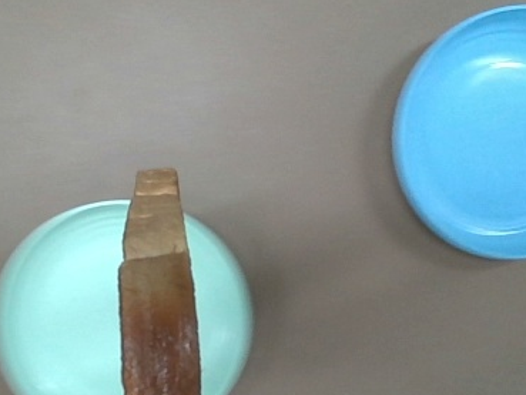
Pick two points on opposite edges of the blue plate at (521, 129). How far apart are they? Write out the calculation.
True size ≈ 19.6 cm
Edge pixels: (519, 6), (519, 257)
Size in pixels = 257 − 6 = 251 px
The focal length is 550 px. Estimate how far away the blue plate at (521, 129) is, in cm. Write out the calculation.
Distance from the camera = focal length × true size ÷ size in pixels = 550 × 19.6 ÷ 251 = 42.9 cm
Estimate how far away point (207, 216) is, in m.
0.456
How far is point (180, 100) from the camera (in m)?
0.446
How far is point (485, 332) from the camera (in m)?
0.470
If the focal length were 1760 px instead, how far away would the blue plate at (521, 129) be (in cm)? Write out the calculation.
Distance from the camera = focal length × true size ÷ size in pixels = 1760 × 19.6 ÷ 251 = 137.4 cm
